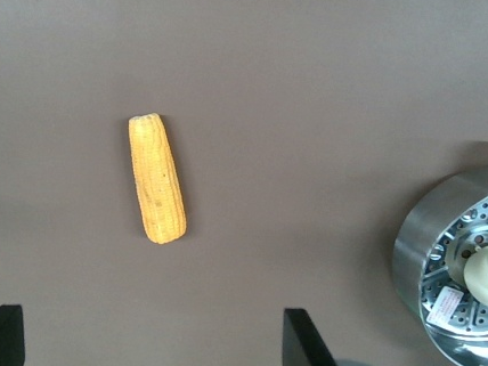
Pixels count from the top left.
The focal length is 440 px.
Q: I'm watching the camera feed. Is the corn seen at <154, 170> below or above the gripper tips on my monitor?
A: above
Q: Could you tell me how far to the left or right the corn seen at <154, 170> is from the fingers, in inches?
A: 0.9 in to the left
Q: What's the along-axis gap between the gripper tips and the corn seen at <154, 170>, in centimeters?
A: 34.2 cm
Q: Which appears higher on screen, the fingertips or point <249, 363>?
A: the fingertips
